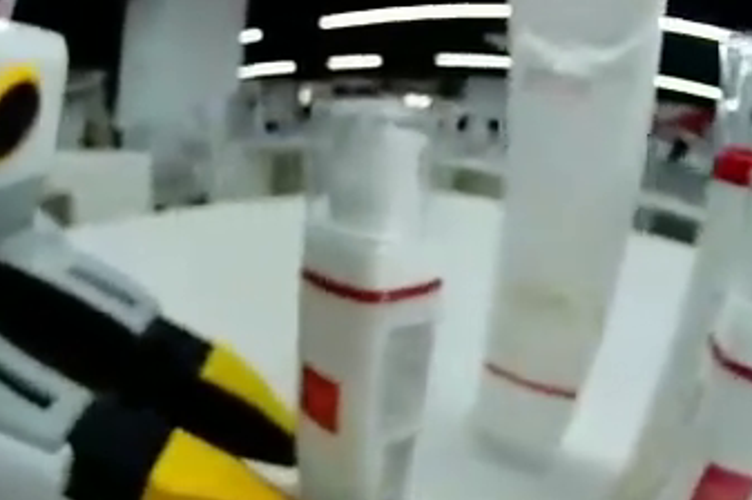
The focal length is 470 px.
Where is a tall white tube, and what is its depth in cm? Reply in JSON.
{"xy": [581, 23], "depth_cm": 12.6}
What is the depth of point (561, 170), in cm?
14.1
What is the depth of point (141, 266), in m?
0.394
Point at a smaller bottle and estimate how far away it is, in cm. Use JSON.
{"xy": [369, 311], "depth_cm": 9.6}
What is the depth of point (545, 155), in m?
0.143
